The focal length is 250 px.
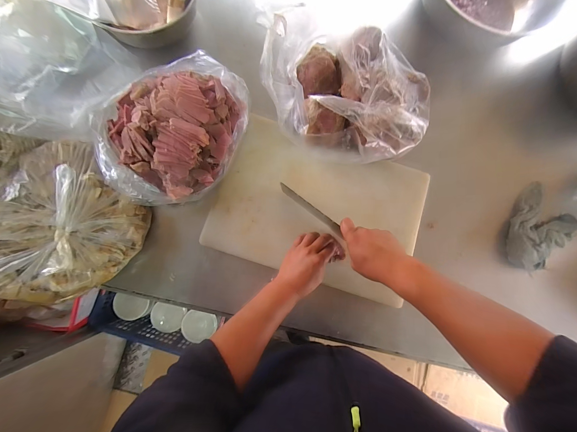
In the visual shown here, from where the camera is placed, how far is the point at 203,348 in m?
0.320

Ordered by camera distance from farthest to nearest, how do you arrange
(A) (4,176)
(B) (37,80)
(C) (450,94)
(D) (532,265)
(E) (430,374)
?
(E) (430,374) → (C) (450,94) → (D) (532,265) → (B) (37,80) → (A) (4,176)

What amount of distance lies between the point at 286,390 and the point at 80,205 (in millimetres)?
458

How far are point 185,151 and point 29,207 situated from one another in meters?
0.262

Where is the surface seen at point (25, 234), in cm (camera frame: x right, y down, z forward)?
(-43.6, 3.0, 41.5)

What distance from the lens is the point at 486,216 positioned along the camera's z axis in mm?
884

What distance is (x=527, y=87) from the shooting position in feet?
2.369

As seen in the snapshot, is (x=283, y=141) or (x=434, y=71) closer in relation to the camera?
(x=283, y=141)

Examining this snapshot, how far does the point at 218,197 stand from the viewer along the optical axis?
1.757 feet

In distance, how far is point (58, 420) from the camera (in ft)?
2.923

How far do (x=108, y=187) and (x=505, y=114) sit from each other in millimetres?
1098

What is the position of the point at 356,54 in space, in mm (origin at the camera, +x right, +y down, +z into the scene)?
(133, -317, 491)

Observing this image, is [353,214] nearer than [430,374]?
Yes

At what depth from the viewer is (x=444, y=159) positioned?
0.986 meters

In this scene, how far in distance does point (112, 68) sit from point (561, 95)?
1.170 metres

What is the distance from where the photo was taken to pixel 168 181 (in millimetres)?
491

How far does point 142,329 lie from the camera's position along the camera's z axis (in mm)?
1069

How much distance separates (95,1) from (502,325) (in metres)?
0.847

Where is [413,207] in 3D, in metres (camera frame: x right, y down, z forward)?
(0.280, -0.019, 0.561)

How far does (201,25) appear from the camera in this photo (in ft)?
2.071

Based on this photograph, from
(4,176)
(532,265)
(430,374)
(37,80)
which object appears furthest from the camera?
(430,374)

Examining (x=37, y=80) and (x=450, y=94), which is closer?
(x=37, y=80)

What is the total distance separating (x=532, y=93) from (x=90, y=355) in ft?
5.634
